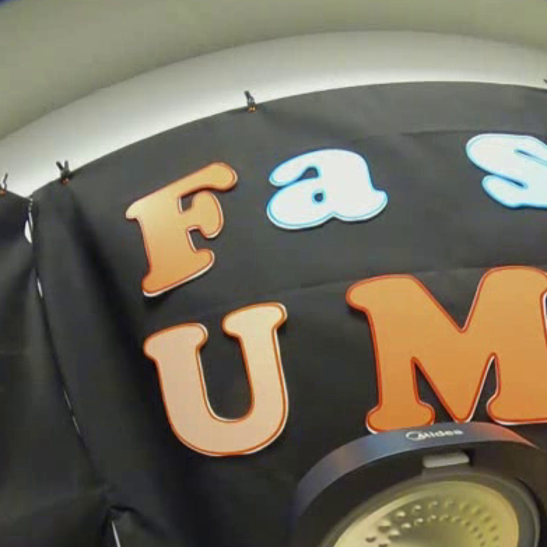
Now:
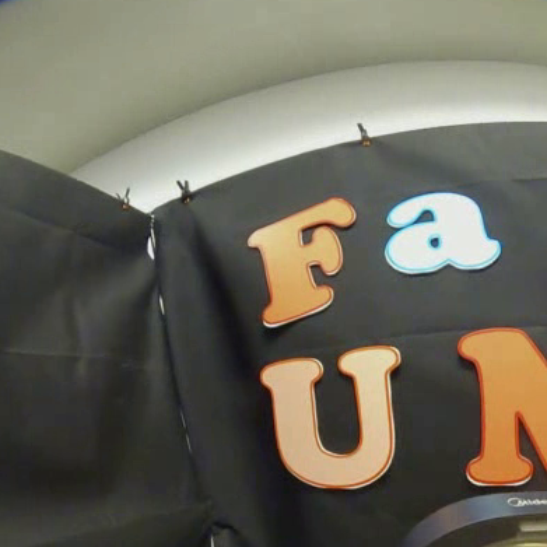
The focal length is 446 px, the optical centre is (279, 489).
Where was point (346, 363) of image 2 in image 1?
[230, 323]
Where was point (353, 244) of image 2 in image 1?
[234, 205]
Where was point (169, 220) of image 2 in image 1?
[48, 201]
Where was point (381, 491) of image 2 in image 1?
[278, 453]
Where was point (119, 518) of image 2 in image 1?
[12, 512]
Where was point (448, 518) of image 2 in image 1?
[342, 460]
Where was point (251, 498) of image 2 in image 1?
[147, 476]
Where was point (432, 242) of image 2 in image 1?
[316, 197]
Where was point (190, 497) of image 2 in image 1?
[84, 482]
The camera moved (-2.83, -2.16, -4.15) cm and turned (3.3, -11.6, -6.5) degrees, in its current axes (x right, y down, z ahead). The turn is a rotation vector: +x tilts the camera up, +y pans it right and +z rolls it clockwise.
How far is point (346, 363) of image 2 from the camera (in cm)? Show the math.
Same point in image 1: (230, 323)
Lens distortion: too large to triangulate
Depth ≈ 87.2 cm
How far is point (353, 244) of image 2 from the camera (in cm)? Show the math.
Same point in image 1: (234, 205)
Lens distortion: too large to triangulate
Depth ≈ 83.5 cm
